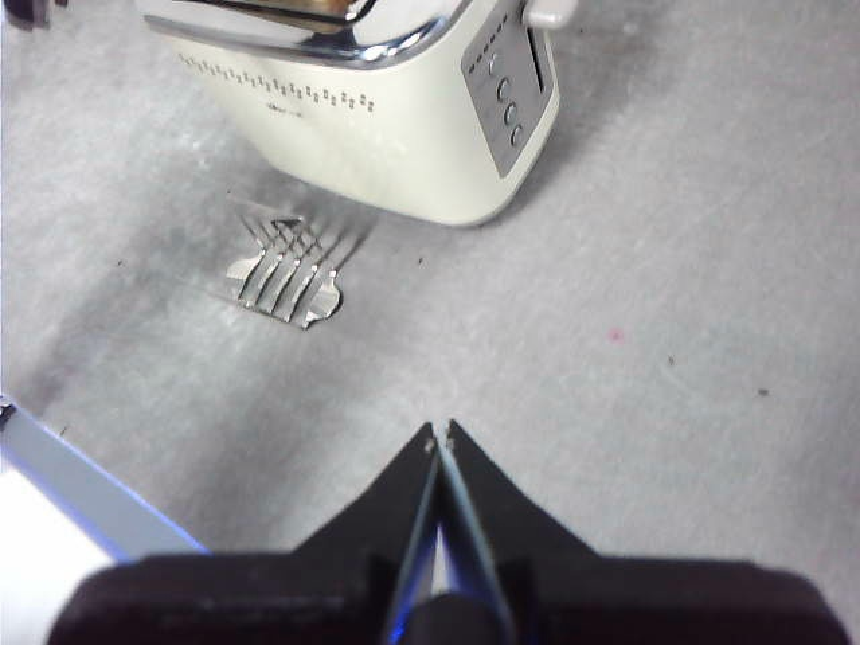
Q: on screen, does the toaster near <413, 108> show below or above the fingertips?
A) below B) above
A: B
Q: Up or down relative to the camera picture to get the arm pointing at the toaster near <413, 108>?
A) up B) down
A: A
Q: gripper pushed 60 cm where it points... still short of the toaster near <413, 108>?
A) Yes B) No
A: B
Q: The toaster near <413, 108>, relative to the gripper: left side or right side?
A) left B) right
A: A
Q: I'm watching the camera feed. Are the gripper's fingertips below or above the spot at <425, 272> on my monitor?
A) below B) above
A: A
